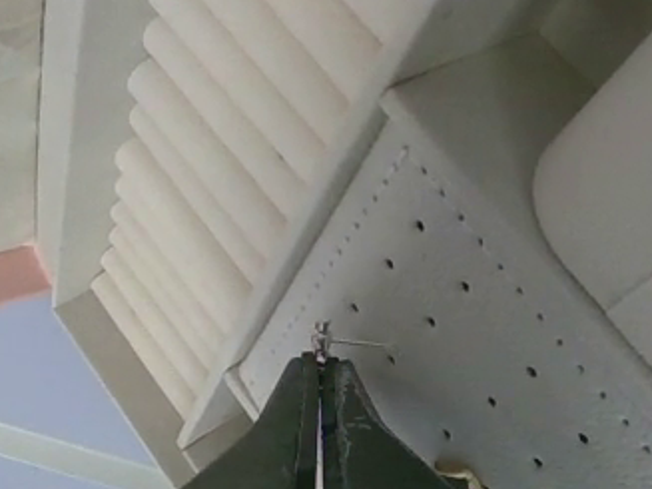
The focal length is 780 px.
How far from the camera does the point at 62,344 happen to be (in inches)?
10.01

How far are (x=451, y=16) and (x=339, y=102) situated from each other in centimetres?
3.3

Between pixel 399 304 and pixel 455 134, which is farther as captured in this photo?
pixel 399 304

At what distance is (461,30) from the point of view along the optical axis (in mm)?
111

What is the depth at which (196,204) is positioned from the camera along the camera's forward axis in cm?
18.8

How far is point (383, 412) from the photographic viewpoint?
150 millimetres

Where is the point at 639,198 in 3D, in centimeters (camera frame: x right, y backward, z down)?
(3.6, -9.0, -0.5)

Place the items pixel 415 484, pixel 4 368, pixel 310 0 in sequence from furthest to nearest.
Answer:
pixel 4 368
pixel 310 0
pixel 415 484

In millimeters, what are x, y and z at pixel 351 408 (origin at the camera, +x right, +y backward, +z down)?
(4, -115, 24)

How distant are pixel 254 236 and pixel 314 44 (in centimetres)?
5.3

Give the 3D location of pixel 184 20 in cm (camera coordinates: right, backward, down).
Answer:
(-2.9, -15.9, -4.5)

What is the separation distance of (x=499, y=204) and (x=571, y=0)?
0.039 m

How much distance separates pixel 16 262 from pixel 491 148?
19.7 centimetres

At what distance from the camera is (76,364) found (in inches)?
9.92

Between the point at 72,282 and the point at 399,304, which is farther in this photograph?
the point at 72,282

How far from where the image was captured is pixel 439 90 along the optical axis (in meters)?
0.114

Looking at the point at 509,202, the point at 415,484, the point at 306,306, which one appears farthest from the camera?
the point at 306,306

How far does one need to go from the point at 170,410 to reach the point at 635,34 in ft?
0.599

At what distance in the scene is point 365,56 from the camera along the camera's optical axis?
12.6cm

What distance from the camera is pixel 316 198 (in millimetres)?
137

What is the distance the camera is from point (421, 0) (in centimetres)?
10.1

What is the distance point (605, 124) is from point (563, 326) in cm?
2.8

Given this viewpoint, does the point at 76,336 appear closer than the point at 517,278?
No
